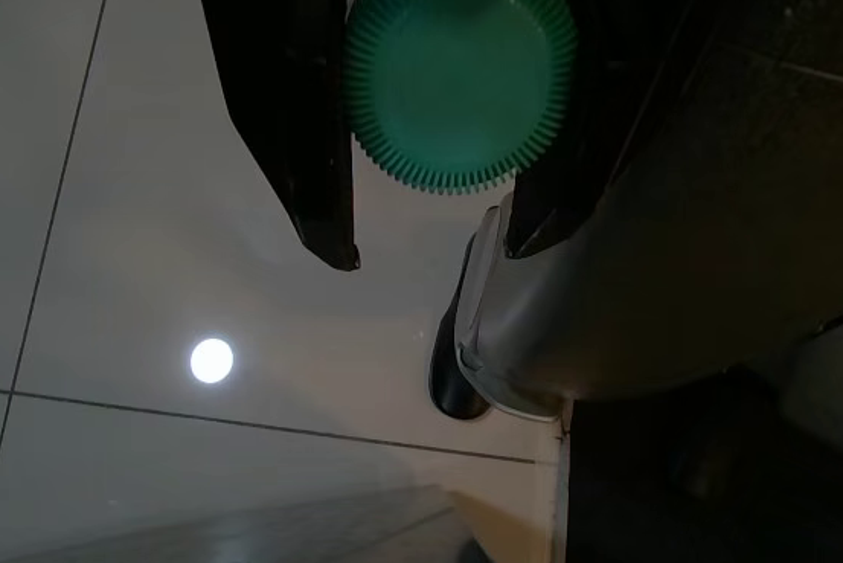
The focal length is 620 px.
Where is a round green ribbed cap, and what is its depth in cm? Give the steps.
Position in the image: (458, 48)
Edges: (345, 77), (569, 77)
Span in pixels = 569 - 345 = 224 px
True span: about 2.8 cm
Distance from the camera = focal length * true span / span in pixels = 620 * 2.8 / 224 = 7.8 cm
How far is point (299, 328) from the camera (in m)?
0.63
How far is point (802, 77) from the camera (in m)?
0.09
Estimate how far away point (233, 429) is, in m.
0.62
